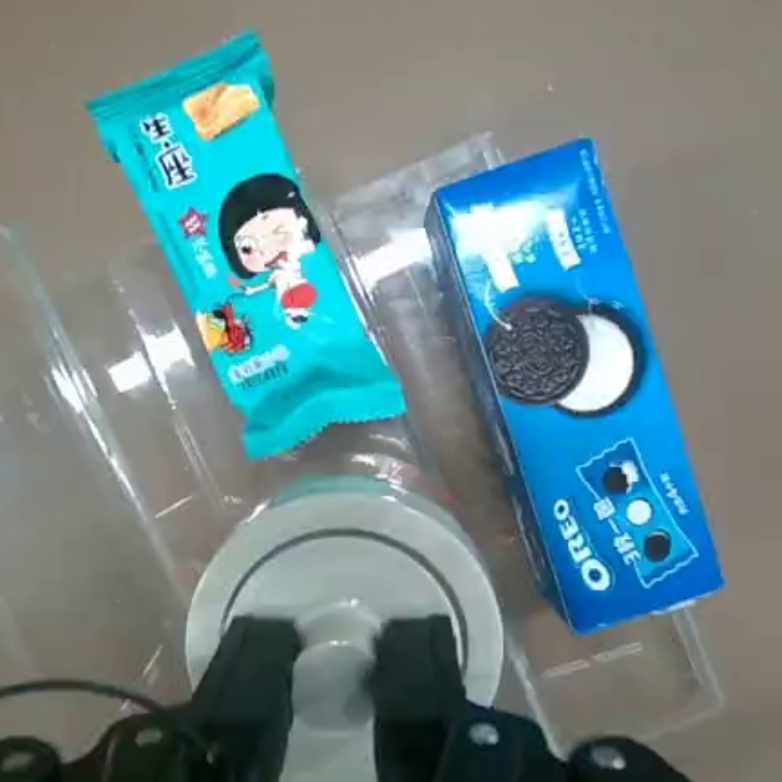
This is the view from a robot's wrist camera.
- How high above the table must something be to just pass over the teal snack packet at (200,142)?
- roughly 12.6 cm
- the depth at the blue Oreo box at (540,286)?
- roughly 25.4 cm
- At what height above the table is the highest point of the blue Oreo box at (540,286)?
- roughly 8.5 cm
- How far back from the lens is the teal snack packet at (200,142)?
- roughly 20.7 cm
